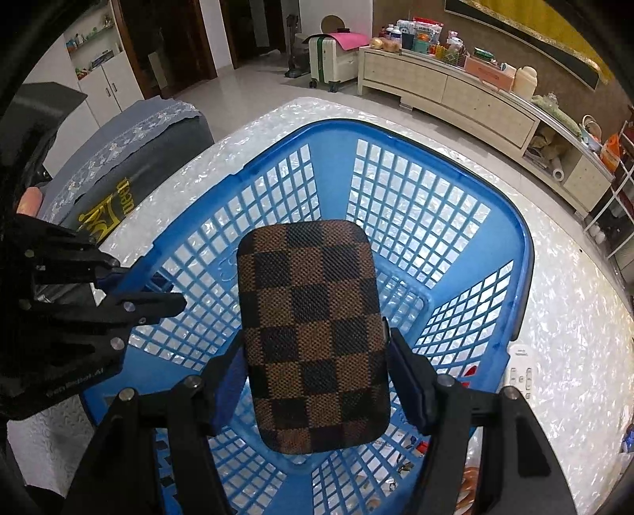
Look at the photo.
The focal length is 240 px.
The surface at (510,218) sits 118 millimetres from the camera.
The Euclidean distance from the blue plastic basket seen at (523,258) to the surface at (236,305) measures 220 millimetres.
Measured from the camera, the blue plastic basket seen at (523,258) is 102 millimetres away.
The distance from the long sideboard seen at (475,99) to the brown-and-black checkered case seen at (312,337) is 1511 millimetres.
Measured in 3D, the distance from the surface at (484,378) to the surface at (501,162) is 1512 millimetres.
The camera is separated from the brown-and-black checkered case seen at (312,337) by 95 millimetres.
The distance between the lens and the long sideboard seen at (475,99) is 877 millimetres.
